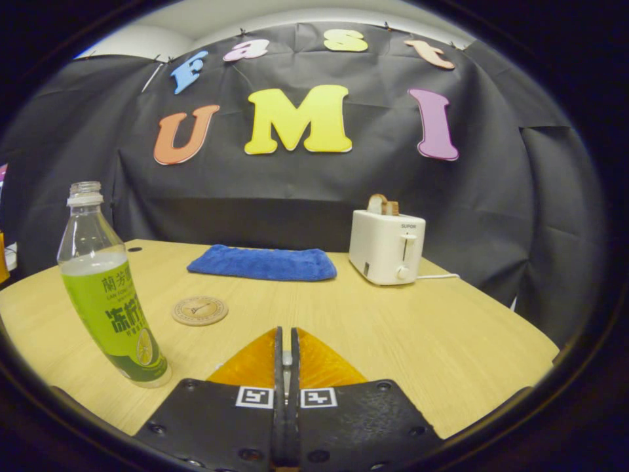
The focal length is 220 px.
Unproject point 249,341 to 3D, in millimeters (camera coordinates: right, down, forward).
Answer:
(-76, 146, 216)

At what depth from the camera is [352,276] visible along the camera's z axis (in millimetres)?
479

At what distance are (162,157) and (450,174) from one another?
110.0 cm

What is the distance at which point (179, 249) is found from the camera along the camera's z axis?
57.6 centimetres

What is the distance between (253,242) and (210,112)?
0.641m

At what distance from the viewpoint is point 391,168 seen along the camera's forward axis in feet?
1.943

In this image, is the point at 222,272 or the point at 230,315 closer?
the point at 230,315

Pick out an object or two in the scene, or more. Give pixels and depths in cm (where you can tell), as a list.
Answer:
- coaster [200, 311]: 25.7 cm
- white toaster [387, 248]: 41.1 cm
- blue towel [263, 262]: 48.1 cm
- bottle [112, 295]
- wooden table [425, 341]: 22.3 cm

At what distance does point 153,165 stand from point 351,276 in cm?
90.8

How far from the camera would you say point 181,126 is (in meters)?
0.641

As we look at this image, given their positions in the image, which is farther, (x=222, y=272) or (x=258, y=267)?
(x=258, y=267)

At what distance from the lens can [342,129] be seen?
1.957ft

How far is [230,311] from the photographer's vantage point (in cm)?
27.8

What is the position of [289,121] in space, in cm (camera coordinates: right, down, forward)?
(-7.4, -44.6, 61.4)

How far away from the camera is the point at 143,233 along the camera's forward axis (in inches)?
27.51

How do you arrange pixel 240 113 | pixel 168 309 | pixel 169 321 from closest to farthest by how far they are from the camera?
pixel 169 321 → pixel 168 309 → pixel 240 113

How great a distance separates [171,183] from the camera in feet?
2.131

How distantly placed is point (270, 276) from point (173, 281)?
21.0cm
